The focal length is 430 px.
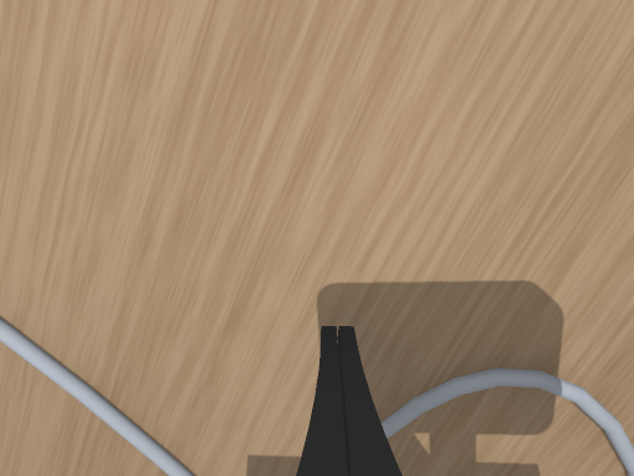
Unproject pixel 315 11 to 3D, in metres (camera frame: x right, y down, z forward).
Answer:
(-0.001, -0.061, 0.116)

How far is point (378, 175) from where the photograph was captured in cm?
12.9

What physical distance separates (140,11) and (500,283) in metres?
0.133

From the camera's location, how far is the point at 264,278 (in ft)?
0.471

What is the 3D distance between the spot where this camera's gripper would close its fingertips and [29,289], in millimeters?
109

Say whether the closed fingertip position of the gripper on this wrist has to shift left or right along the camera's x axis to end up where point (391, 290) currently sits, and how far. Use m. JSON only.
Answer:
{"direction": "right", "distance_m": 0.018}

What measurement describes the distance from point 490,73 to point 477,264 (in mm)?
56

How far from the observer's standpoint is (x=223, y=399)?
16.1 centimetres

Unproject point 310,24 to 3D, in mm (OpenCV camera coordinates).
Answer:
(-2, -58, 117)

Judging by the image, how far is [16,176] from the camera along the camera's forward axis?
0.139 m

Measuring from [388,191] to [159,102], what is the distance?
73 mm

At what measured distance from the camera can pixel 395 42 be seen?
117 mm

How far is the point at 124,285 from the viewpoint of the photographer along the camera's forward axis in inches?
5.86

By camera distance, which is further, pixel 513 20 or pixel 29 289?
pixel 29 289

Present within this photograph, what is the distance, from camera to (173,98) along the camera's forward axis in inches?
5.00

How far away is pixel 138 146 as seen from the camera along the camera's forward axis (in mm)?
133

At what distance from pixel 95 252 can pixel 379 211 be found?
95 millimetres

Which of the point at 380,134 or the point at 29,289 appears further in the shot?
the point at 29,289

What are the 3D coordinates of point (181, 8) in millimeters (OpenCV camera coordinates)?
(-37, -63, 119)

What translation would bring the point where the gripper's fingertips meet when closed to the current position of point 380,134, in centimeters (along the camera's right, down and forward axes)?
(1.2, -6.0, -1.4)

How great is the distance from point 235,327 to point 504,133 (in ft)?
0.345

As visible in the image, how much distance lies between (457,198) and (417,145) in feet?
0.066

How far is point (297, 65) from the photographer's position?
0.121 m
